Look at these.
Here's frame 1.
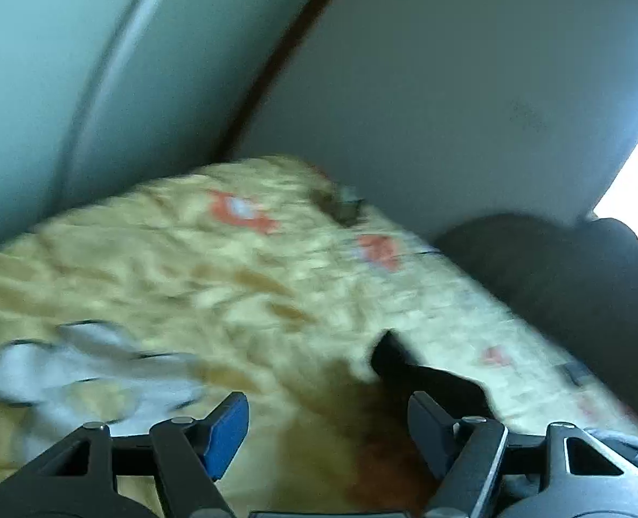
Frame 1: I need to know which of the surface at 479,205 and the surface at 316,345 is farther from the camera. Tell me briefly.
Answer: The surface at 479,205, it's more distant.
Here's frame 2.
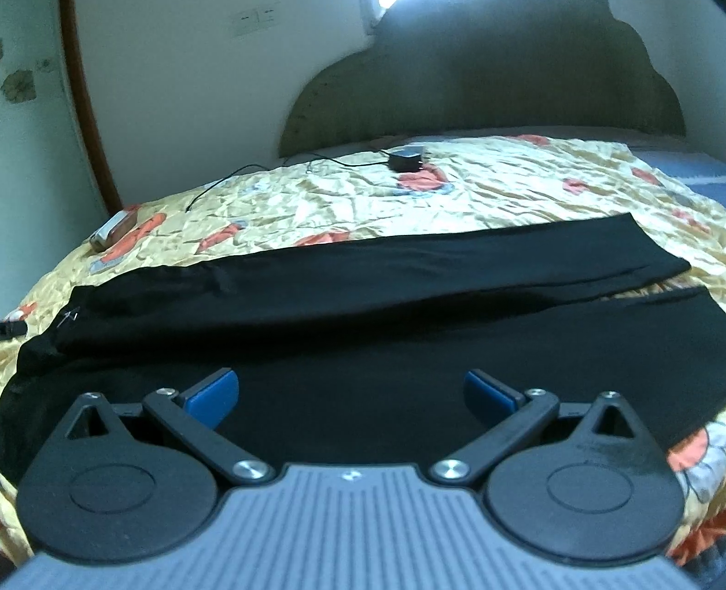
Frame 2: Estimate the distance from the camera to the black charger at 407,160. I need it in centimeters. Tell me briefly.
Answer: About 63.1 centimetres from the camera.
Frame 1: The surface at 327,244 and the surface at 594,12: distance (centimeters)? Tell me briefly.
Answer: My estimate is 141.6 centimetres.
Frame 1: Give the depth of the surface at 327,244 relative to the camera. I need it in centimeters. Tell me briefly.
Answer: I'd say 52.9 centimetres.
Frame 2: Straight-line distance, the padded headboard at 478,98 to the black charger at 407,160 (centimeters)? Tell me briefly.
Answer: Around 69.1 centimetres.
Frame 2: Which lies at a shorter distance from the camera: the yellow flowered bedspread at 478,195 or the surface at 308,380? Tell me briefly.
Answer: The surface at 308,380 is nearer the lens.
